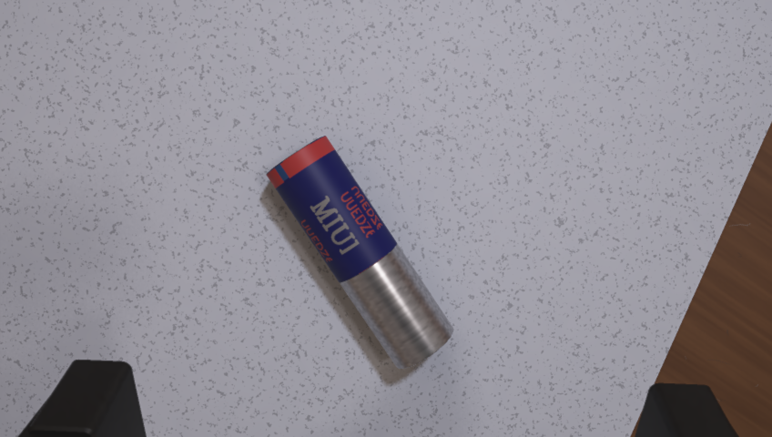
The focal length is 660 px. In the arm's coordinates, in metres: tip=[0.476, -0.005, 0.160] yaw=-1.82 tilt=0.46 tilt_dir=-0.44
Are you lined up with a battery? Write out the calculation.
Battery: pixel (361, 253)
Spot straight below the gripper: (367, 324)
Offset right in the image ≈ -0.003 m
Offset up in the image ≈ 0.025 m
Image right, in the arm's axes = (cos(yaw), sin(yaw)) = (cos(-1.82), sin(-1.82)) = (-0.247, -0.969)
Image up, in the arm's axes = (-sin(yaw), cos(yaw)) = (0.969, -0.247)
Move = offset right * image right + offset up * image up = -0.003 * (-0.247, -0.969) + 0.025 * (0.969, -0.247) = (0.025, -0.003) m
Goal = tip + move = (0.476, -0.005) + (0.025, -0.003) = (0.501, -0.008) m
Distance to move = sqrt(0.025^2 + (-0.003)^2) = 0.025 m
Lined up (within 0.02 m)? 0.025 >= 0.02, so no
